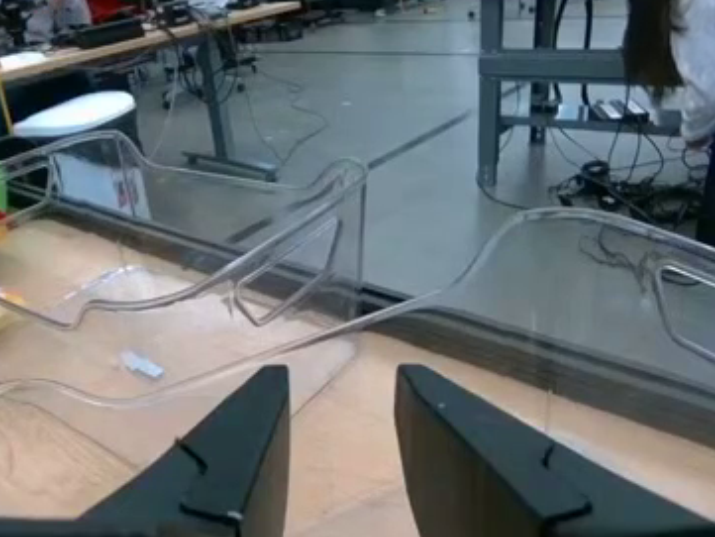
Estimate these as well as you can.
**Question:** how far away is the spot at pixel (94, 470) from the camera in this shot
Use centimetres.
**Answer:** 28.9 centimetres

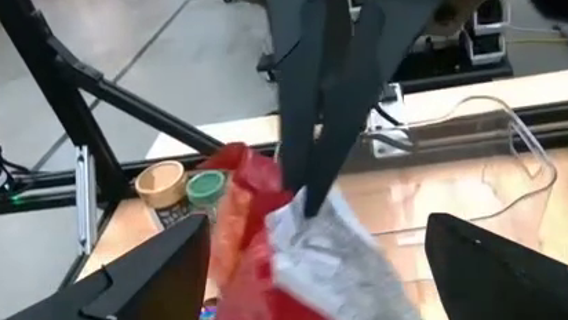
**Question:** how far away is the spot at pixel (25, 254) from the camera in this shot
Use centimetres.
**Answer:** 201.6 centimetres

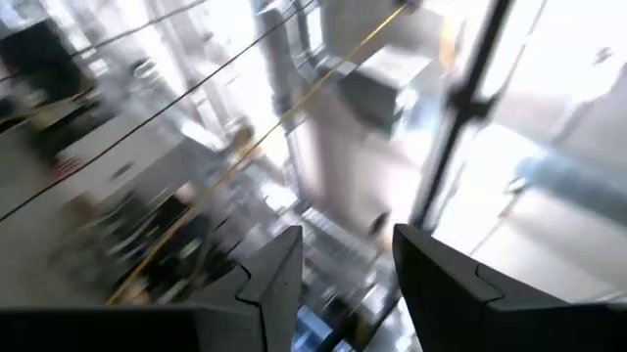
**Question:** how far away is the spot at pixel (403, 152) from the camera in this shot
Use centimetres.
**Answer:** 285.9 centimetres

